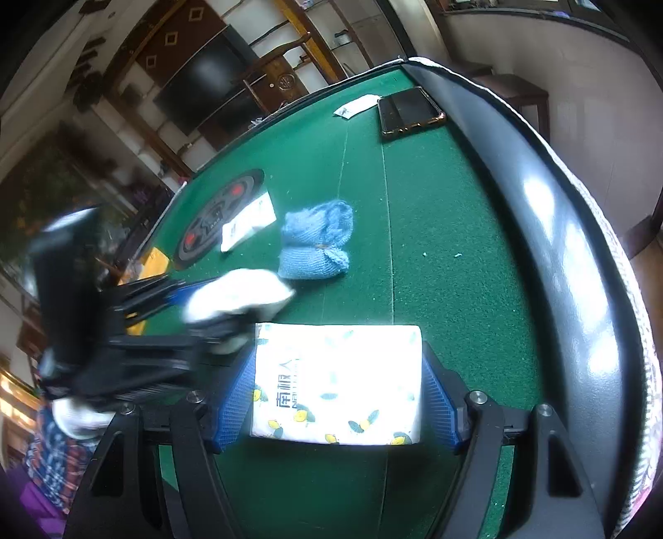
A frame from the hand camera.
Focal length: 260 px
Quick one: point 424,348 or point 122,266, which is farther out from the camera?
Point 122,266.
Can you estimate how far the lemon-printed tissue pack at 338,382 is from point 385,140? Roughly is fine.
Approximately 10in.
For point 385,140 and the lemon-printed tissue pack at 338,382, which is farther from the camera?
Point 385,140.
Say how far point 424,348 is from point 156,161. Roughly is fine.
Approximately 146in.
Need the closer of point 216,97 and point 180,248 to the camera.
Point 180,248.
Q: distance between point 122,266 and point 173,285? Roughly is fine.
Approximately 75in.
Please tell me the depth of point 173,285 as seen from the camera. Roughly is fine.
Approximately 7in.
